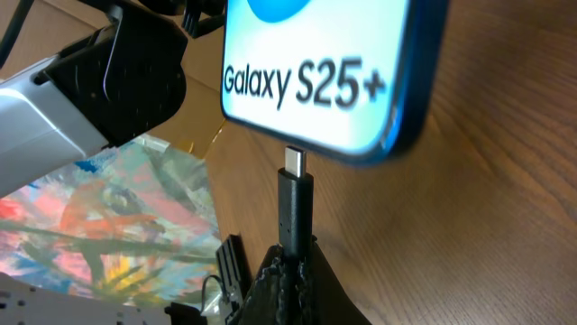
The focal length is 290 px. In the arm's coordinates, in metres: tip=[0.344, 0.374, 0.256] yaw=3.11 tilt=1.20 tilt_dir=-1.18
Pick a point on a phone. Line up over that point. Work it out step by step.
Phone: pixel (329, 60)
Going straight down, the gripper lands at: (508, 323)
Error right in the picture ~ 0.051 m (measured in the arm's xy plane; from this camera angle, the point appears left of the landing spot)
Error up in the picture ~ 0.023 m
Picture right, in the arm's axes = (cos(yaw), sin(yaw)) = (cos(3.11), sin(3.11)) = (-1.000, 0.032)
Picture up, in the arm's axes = (-sin(yaw), cos(yaw)) = (-0.032, -1.000)
Move = error right * picture right + error up * picture up = 0.051 * (-1.000, 0.032) + 0.023 * (-0.032, -1.000) = (-0.052, -0.021) m
Goal = tip + move = (0.344, 0.374) + (-0.052, -0.021) = (0.292, 0.353) m
Distance to move = sqrt((-0.052)**2 + (-0.021)**2) = 0.056 m
Lined up to begin with (within 0.02 m)? 0.056 >= 0.02, so no
